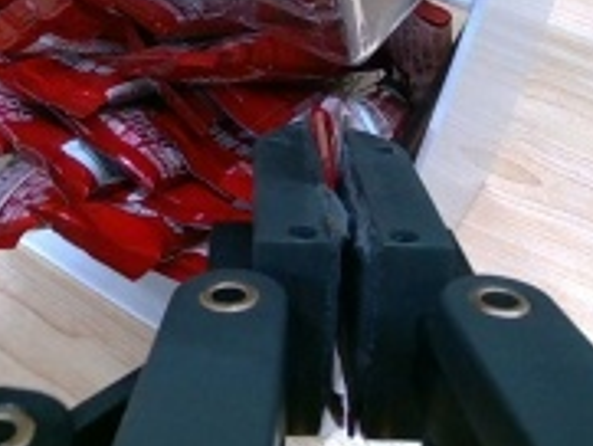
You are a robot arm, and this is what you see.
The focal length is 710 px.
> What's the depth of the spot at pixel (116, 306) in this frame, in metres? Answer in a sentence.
In camera coordinates, the spot at pixel (116, 306) has a depth of 0.232 m.
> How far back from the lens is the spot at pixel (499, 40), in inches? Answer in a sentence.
From where the picture was taken, the spot at pixel (499, 40) is about 6.4 in away.
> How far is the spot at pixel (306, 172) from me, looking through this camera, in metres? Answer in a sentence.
The spot at pixel (306, 172) sits 0.096 m from the camera.
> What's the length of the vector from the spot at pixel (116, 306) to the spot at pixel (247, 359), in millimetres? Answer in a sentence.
The estimated distance from the spot at pixel (247, 359) to the spot at pixel (116, 306) is 176 mm.
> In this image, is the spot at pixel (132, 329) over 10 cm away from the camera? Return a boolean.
True
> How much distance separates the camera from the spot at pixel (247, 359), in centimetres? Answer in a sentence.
The spot at pixel (247, 359) lies at roughly 6.5 cm from the camera.
